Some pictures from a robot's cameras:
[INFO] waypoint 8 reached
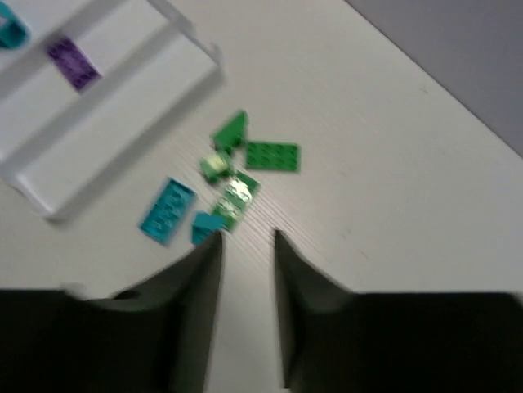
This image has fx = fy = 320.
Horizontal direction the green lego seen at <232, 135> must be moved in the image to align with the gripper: right.
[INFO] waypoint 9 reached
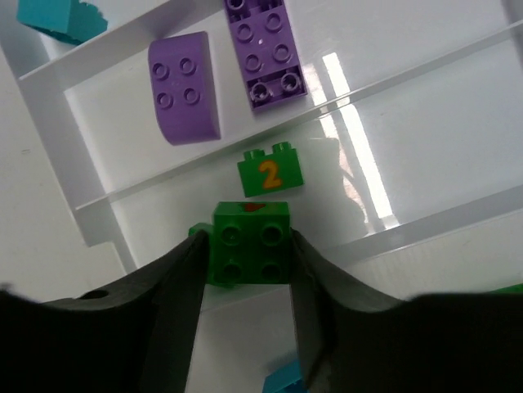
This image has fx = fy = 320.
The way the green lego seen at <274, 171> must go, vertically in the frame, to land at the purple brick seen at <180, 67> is up.
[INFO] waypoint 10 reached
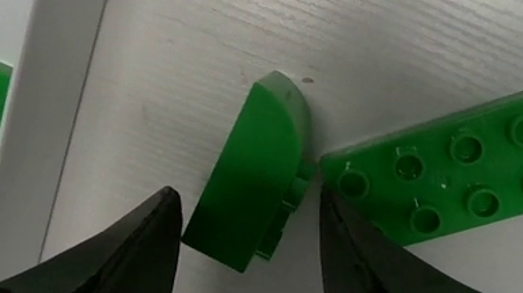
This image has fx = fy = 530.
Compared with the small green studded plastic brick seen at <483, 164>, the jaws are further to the left in the image.
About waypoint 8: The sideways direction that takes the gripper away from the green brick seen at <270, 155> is left.
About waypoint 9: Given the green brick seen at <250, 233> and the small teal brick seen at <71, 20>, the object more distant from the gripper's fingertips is the small teal brick.
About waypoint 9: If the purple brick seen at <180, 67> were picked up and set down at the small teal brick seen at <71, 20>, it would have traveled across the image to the left.
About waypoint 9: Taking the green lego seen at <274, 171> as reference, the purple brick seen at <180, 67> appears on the left side in the photo.
